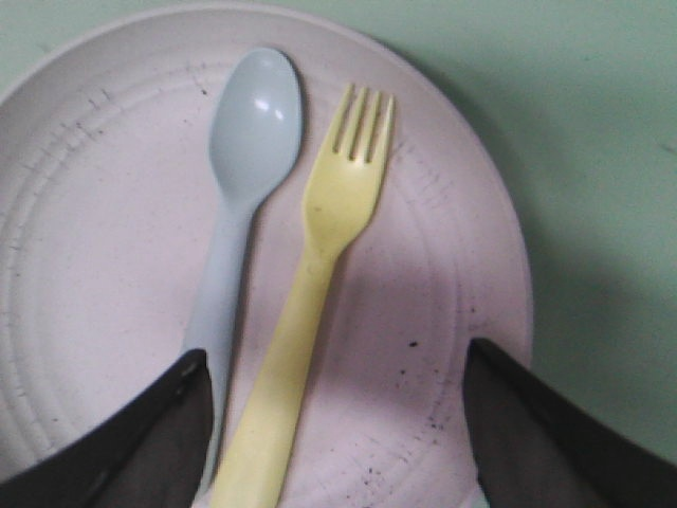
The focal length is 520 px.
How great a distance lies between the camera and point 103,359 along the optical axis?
187mm

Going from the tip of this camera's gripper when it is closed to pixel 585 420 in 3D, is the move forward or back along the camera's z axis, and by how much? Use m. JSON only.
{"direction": "back", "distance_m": 0.036}

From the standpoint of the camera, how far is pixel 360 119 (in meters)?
0.181

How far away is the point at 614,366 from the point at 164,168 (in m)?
0.175

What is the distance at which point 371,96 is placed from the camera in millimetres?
179

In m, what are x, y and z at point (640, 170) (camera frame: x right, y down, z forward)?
(0.109, -0.025, 0.187)

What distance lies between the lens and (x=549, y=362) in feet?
0.608

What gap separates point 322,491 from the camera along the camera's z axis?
7.10 inches

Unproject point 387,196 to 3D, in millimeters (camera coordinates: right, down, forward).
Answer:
(19, -16, 185)

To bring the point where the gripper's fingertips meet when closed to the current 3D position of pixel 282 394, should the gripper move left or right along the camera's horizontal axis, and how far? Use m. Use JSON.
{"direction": "left", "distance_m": 0.021}

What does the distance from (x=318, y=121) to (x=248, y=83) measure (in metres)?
0.027

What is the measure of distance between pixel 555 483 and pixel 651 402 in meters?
0.138

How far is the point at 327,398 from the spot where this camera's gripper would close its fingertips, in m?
0.071

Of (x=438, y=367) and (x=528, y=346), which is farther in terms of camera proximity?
(x=438, y=367)

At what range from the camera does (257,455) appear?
17.6 cm

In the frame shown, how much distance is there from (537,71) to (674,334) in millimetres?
105

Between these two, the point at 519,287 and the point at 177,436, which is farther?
the point at 519,287

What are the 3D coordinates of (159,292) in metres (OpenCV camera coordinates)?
(-0.063, 0.018, 0.188)

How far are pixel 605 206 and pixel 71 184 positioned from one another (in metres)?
0.192

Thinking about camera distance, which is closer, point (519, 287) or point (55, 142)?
point (519, 287)

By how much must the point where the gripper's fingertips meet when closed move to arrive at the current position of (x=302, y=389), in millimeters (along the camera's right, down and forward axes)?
(-14, 19, 63)

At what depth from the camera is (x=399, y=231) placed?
185 mm

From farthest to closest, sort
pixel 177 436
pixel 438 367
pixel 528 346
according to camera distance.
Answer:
1. pixel 438 367
2. pixel 528 346
3. pixel 177 436

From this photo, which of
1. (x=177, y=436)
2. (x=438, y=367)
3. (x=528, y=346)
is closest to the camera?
(x=177, y=436)

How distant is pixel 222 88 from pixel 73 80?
0.049 metres

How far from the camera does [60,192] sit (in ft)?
0.620

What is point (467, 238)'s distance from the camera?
17.5 centimetres
